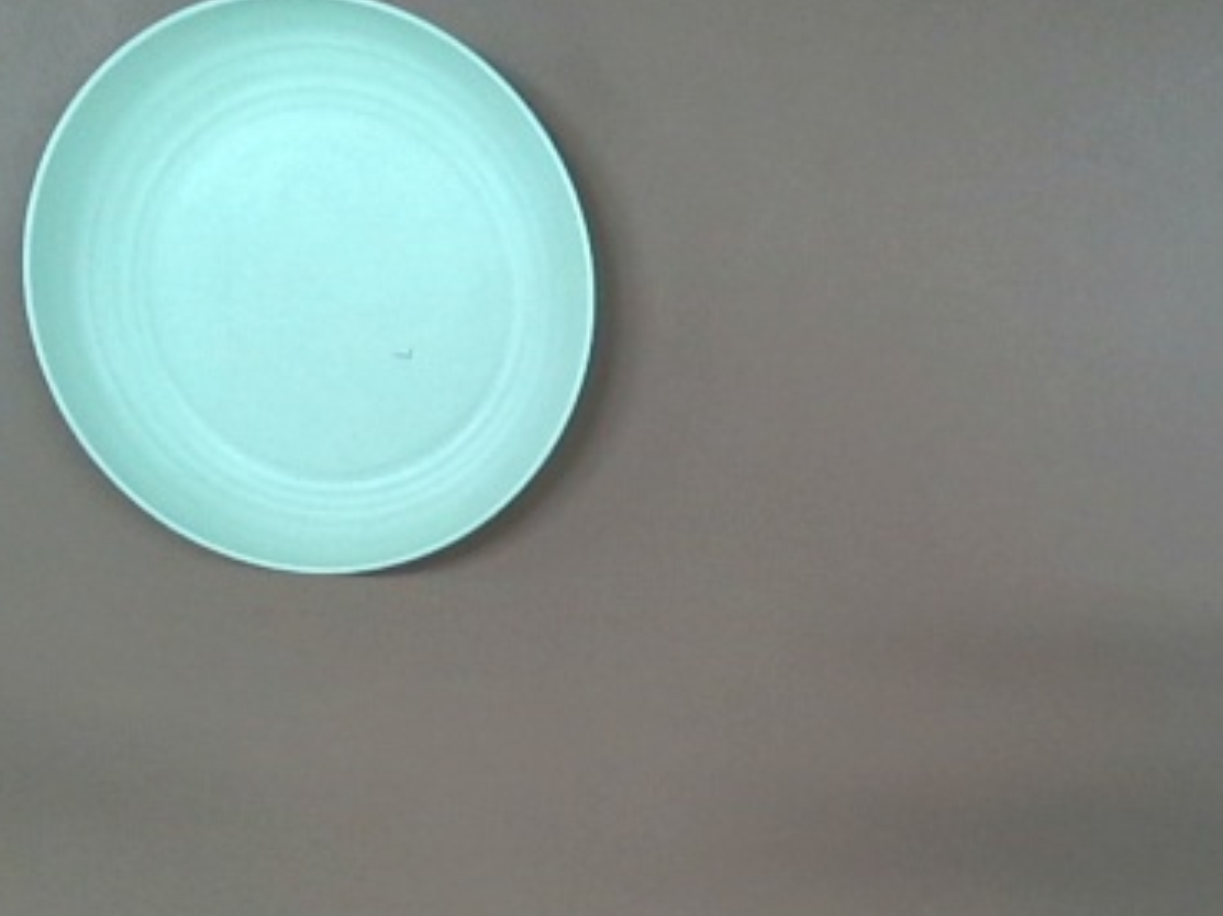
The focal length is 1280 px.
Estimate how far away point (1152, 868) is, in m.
0.596
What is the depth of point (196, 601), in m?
0.562
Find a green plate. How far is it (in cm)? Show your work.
Position in the image: (314, 281)
Edges: (24, 281), (591, 281)
Apparent span = 591 - 24 = 567 px
Real span ≈ 22.6 cm
Depth = focal length × real span / apparent span = 1280 × 22.6 / 567 = 51.0 cm
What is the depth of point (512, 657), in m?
0.569
